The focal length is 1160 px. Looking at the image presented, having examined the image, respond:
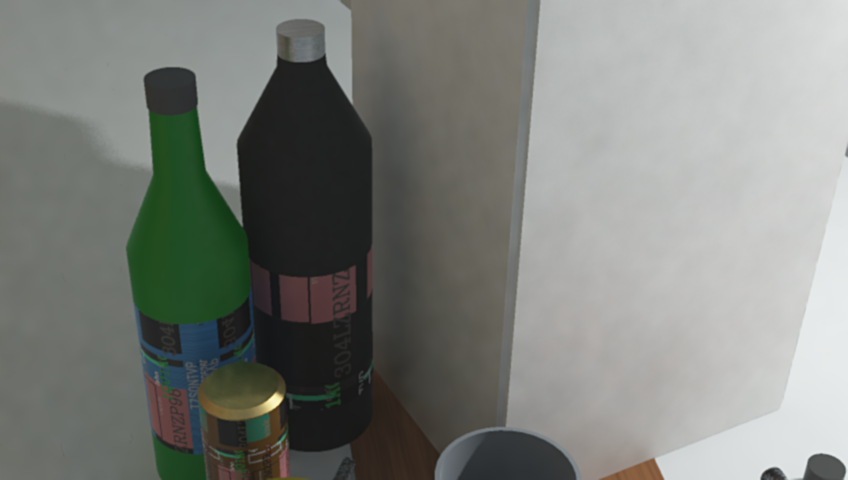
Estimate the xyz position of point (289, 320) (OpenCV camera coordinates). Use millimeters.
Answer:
(-91, 54, 781)

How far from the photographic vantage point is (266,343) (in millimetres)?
803

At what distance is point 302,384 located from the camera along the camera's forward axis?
2.658 ft

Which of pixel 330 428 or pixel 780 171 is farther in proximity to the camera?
pixel 330 428

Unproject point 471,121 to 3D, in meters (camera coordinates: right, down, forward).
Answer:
(0.028, -0.069, 0.678)

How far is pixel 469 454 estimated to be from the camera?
72.4cm

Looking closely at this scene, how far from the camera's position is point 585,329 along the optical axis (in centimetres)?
73.8

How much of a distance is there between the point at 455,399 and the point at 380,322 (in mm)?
117

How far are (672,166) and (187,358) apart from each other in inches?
12.86

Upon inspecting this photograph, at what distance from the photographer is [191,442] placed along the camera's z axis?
779mm

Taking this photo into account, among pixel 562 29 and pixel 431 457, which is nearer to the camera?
pixel 562 29

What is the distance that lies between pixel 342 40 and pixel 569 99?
88.0cm

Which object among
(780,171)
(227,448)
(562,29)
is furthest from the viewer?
(780,171)

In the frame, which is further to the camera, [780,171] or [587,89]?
[780,171]

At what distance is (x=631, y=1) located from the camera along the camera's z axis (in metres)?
0.621

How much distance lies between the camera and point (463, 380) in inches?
30.59

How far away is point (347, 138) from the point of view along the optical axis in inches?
28.73

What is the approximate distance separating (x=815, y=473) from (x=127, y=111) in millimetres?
836

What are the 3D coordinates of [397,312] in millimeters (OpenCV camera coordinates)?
(-20, 53, 853)

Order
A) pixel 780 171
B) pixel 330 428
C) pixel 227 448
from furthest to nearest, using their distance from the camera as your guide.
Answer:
pixel 330 428 > pixel 780 171 > pixel 227 448

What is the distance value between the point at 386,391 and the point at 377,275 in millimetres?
97

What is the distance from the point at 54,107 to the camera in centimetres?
130.1

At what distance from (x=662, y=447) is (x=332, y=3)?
0.924 metres
